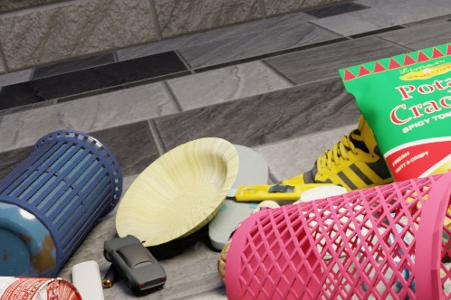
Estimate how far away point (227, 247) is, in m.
0.931
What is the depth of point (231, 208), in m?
1.102
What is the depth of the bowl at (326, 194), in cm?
98.9
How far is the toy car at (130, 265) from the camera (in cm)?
97.7
